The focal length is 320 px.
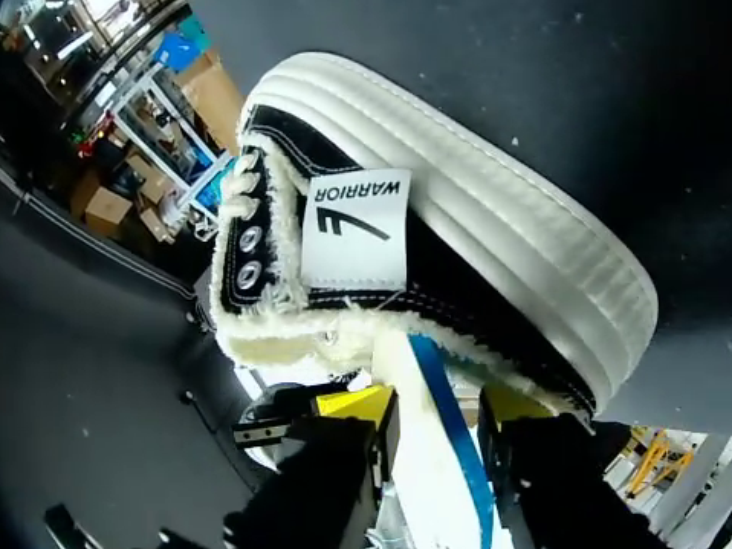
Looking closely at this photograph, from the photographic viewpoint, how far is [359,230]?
0.095 meters

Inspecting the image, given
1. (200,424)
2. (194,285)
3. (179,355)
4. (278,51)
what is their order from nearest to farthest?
(278,51) < (200,424) < (179,355) < (194,285)

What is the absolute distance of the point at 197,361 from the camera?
2.897 metres

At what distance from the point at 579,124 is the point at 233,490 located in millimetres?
3074

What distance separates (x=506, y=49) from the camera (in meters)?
0.054

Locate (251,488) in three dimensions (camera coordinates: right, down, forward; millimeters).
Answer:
(-1141, 1893, 2310)

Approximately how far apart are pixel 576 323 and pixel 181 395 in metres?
3.242

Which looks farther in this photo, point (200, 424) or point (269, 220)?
point (200, 424)

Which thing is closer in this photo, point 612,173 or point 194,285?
point 612,173

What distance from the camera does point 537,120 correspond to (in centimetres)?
6.4

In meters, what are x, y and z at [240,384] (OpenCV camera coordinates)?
(-1.264, 1.056, 2.860)

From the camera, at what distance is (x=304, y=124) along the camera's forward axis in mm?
120

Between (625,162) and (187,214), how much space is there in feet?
9.777

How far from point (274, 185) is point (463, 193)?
0.078 meters

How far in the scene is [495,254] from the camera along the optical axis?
3.08 inches

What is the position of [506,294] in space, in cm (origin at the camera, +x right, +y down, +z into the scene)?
(3.6, 0.5, 7.7)

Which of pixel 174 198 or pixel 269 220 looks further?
pixel 174 198

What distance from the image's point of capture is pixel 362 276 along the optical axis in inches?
3.70

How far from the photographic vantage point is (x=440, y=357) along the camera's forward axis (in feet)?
0.311

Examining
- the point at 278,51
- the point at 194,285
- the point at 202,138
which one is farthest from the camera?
the point at 194,285

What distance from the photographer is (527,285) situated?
74 mm

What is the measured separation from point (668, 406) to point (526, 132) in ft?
0.481

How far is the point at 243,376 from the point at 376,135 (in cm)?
316.0
